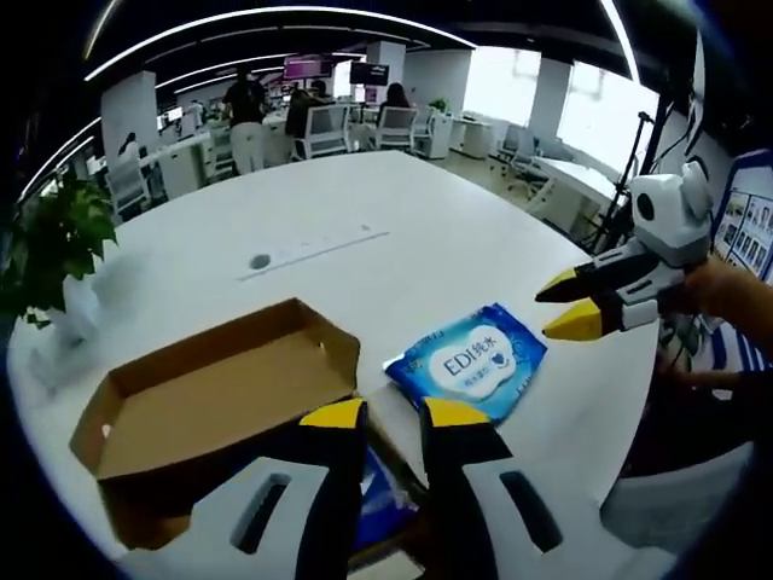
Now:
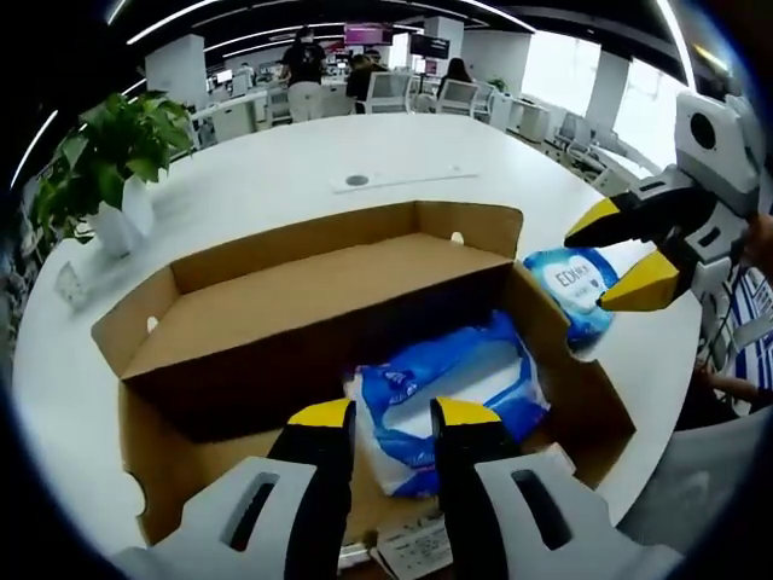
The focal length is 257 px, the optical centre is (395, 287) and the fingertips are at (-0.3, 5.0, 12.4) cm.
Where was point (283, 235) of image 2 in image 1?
[187, 346]
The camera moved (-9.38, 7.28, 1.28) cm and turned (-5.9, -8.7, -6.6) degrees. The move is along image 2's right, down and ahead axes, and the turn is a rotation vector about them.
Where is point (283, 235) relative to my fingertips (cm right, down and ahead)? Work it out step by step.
In image 1: (187, 346)
Lens distortion: too large to triangulate
Depth by eye: about 24.2 cm
Right of the camera: about -11.5 cm
Down from the camera: about -5.4 cm
From the fingertips = (right, down, depth) - fingertips = (-11.5, -5.4, 24.2) - (-0.3, 5.0, 12.4) = (-11.2, -10.4, 11.8) cm
Between the fingers? no
